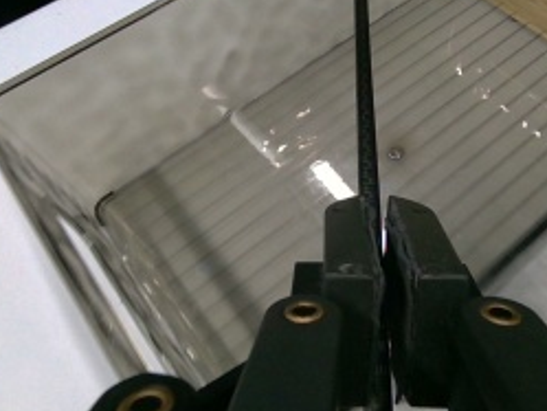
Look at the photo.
* **depth at the surface at (499, 91):** 230 mm
* **more distant of the surface at (88, 278) / the surface at (504, 73):** The surface at (504, 73)
* **more distant: the surface at (16, 192) or the surface at (214, 80):** The surface at (214, 80)
* **the surface at (499, 91) to the surface at (214, 80) dist:** 142 mm
* **the surface at (47, 203) camera depth:** 168 mm
* **the surface at (58, 154) depth:** 205 mm
